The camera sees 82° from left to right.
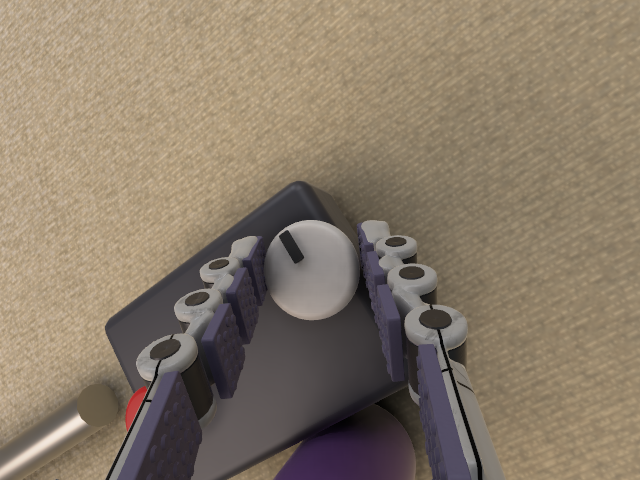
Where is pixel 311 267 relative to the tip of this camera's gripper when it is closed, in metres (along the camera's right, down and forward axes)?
(0.000, -0.002, 0.001)

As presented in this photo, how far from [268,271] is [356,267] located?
1.49 inches

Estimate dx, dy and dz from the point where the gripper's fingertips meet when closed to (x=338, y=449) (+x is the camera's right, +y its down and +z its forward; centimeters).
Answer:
(1.1, 7.7, 0.9)

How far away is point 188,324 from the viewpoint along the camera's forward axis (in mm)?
113

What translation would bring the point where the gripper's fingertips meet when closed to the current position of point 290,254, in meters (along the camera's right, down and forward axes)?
(-0.009, -0.007, 0.002)

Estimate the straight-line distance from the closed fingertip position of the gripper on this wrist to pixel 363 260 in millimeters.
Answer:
23

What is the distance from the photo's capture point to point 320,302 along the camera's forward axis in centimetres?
14.9

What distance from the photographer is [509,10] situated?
19.3cm

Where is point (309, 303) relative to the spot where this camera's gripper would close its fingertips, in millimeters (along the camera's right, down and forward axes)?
(-1, 13, 1)

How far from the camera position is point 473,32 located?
19.8 cm

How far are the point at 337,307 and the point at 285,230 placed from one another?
0.04 m

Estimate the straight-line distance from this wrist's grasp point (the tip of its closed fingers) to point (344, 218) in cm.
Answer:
6.5

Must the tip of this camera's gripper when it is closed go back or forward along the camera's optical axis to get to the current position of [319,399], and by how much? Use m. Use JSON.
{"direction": "forward", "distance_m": 0.020}

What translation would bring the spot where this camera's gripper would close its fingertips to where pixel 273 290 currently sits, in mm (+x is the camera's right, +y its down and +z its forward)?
(-16, 9, 6)

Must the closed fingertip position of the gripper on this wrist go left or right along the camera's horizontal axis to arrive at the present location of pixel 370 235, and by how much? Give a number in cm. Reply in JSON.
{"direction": "right", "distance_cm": 2.3}

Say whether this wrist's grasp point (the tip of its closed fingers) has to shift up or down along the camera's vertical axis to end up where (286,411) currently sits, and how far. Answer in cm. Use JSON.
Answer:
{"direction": "down", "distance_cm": 6.9}

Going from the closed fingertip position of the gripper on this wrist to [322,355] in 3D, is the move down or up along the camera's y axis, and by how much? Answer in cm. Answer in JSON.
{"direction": "down", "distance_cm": 4.0}

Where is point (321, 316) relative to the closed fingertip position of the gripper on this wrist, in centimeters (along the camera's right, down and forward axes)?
(0.4, 1.8, 0.0)

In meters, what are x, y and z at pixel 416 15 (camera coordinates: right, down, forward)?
(0.055, -0.127, 0.208)

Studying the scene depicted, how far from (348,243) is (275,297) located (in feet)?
0.13
